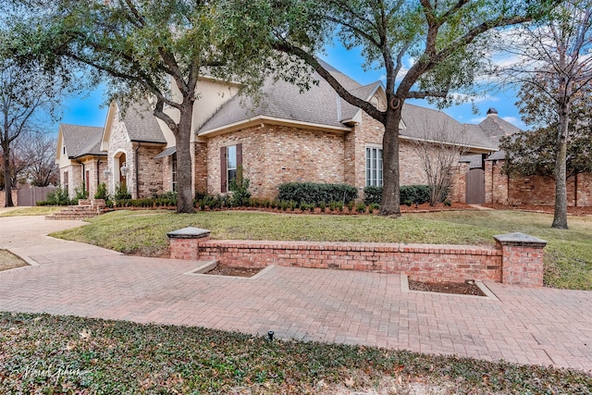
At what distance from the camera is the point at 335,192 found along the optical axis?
14.1 meters

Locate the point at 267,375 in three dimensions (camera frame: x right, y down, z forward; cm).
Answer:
(-22, 135, 262)

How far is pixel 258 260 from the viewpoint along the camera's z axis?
699 cm

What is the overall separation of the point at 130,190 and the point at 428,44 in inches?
621

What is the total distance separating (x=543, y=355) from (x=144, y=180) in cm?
1826

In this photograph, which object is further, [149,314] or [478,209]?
[478,209]

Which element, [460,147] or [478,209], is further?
[460,147]

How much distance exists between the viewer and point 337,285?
549 cm

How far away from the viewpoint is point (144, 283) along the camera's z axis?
5.57 m

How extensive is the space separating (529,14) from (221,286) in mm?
8668

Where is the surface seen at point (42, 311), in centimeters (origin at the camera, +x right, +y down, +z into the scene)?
(-314, 141, 425)

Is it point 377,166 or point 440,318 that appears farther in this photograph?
point 377,166

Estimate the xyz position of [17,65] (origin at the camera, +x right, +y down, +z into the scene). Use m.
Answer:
(-8.13, -3.85, 10.02)

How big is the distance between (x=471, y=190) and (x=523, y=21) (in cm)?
1488

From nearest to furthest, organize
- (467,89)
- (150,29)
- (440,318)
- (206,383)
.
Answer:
(206,383) → (440,318) → (150,29) → (467,89)

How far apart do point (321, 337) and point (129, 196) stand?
17.4 metres

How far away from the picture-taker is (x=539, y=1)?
721 centimetres

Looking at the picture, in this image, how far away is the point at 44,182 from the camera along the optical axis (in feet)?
126

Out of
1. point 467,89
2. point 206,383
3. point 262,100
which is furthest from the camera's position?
point 262,100

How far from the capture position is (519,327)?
385 centimetres

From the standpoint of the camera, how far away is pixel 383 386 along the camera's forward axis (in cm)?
256

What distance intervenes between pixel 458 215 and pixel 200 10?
38.1 ft

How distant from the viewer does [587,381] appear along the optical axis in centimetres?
266
